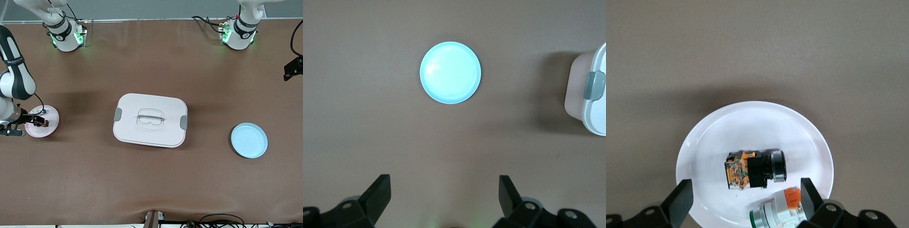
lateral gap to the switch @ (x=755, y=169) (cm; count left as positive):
-0.8
